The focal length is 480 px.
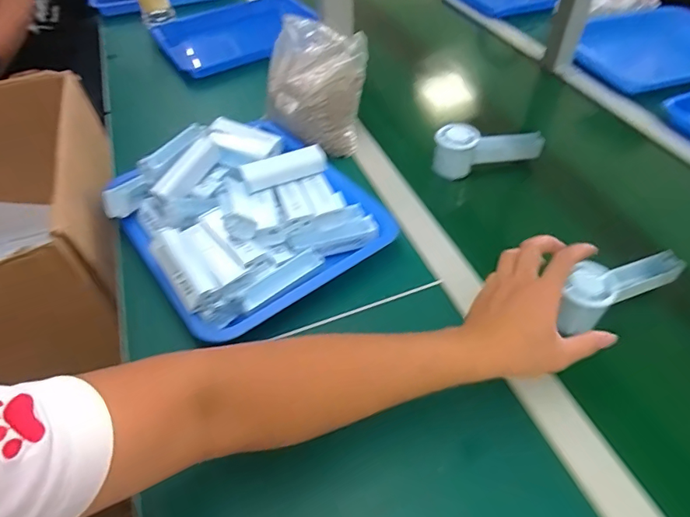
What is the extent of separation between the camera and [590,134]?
1331mm

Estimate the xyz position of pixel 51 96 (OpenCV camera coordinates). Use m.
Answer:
(-0.444, -0.245, 0.714)

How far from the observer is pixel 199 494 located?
1.434 feet

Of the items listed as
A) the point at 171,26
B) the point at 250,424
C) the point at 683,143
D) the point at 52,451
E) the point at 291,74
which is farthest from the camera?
the point at 171,26

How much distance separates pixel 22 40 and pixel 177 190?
0.932 metres

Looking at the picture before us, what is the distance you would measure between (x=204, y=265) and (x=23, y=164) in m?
0.493

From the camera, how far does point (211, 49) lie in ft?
3.577

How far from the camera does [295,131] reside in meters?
0.675

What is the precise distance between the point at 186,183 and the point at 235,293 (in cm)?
16.6

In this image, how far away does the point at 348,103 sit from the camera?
67.1cm

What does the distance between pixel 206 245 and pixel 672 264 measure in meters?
0.509

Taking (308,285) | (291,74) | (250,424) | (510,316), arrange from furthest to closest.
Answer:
(291,74)
(308,285)
(510,316)
(250,424)

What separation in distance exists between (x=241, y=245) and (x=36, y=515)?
0.326 metres

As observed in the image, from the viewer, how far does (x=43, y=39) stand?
1.156m

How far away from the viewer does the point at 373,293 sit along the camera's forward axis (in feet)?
1.824

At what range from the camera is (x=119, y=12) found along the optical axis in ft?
3.788

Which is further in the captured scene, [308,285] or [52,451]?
[308,285]

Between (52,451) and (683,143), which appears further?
(683,143)

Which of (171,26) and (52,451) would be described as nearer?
(52,451)

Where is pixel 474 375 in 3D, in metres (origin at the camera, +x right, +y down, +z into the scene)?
(0.106, 0.096, 0.394)

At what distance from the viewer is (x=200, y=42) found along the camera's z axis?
106.5cm

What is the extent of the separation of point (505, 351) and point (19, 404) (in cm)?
33.5

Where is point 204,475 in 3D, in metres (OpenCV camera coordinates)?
(-0.130, 0.201, 0.446)
